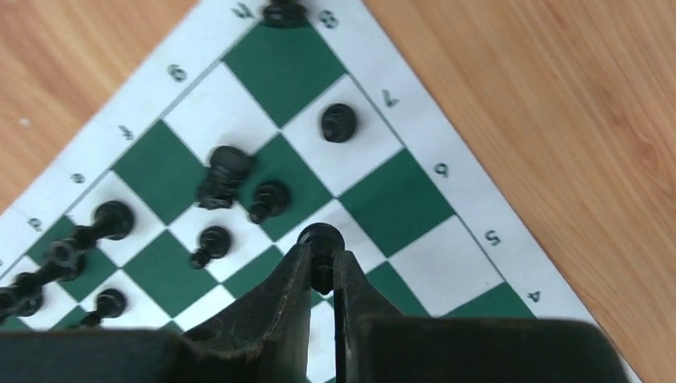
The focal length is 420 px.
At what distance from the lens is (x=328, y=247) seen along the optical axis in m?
0.17

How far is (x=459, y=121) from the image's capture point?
0.17 meters

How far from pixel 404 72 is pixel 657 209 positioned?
11.8cm

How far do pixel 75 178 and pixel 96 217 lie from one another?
0.02m

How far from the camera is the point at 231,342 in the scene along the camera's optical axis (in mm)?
67

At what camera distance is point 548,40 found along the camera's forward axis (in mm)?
154

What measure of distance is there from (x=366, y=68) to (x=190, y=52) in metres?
0.07

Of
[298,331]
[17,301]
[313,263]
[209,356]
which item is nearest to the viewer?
[209,356]

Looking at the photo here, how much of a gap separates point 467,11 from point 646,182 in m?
0.10

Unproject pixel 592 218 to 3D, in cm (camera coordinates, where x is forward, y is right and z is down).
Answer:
(17.3, 10.7, 1.1)

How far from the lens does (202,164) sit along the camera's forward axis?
185 mm

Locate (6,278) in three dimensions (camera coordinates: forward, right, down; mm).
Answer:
(219, -176, 46)

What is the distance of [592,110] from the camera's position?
160 millimetres

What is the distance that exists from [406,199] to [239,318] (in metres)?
0.11

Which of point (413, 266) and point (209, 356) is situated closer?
point (209, 356)

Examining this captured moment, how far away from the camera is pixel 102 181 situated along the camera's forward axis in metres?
0.19

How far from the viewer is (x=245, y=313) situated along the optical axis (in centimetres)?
8.5

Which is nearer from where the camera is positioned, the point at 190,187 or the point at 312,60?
the point at 312,60

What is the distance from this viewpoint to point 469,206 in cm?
17.7

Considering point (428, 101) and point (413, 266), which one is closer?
point (428, 101)

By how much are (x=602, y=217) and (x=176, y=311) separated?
204mm

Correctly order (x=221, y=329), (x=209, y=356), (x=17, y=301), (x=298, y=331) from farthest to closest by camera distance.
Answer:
(x=17, y=301) > (x=298, y=331) > (x=221, y=329) > (x=209, y=356)

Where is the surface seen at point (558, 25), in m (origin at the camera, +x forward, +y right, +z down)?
(0.152, 0.080, -0.060)
